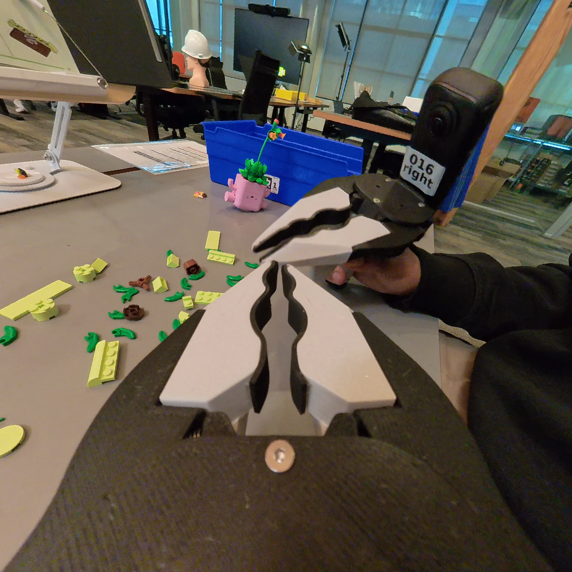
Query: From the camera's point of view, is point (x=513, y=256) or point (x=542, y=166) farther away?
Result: point (x=542, y=166)
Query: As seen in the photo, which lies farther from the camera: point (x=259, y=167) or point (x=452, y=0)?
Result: point (x=452, y=0)
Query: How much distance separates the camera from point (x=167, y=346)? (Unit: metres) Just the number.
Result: 0.08
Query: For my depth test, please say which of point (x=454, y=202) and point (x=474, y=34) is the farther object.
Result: point (x=474, y=34)
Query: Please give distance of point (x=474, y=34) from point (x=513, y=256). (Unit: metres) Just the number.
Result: 5.40
